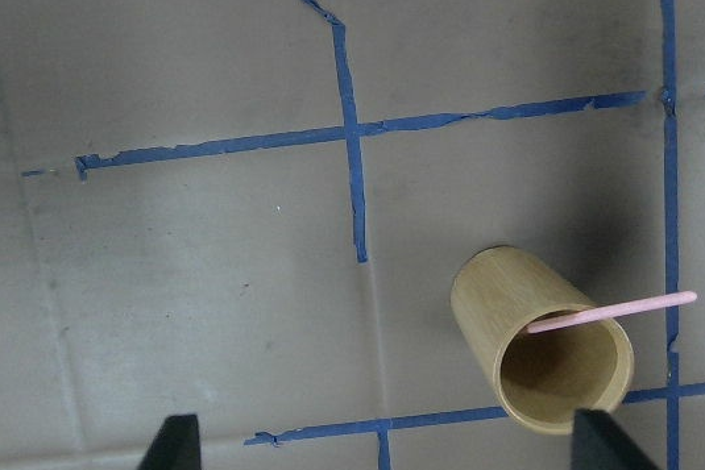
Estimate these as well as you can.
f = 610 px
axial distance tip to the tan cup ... 0.252m.
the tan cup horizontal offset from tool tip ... 0.129m right.
